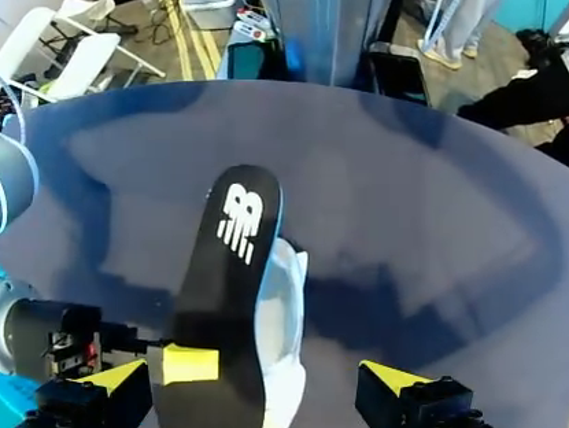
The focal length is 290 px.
distance from the surface at [316, 40] to the shoe seen at [291, 331] is roughly 0.710 meters
distance from the surface at [390, 196] to the insole seen at [224, 320] is roughly 0.323 meters
distance from the surface at [92, 151] to the surface at [99, 52] is roughly 0.921 meters
distance from the surface at [347, 372] to the surface at [76, 343] is roughly 0.357 meters
The distance between the lens and the shoe seen at [291, 331] is 0.299 meters.
Checking the insole seen at [224, 320] against the surface at [390, 335], the one with less depth is the insole seen at [224, 320].
Looking through the camera, the surface at [316, 40] is about 0.676 meters away.
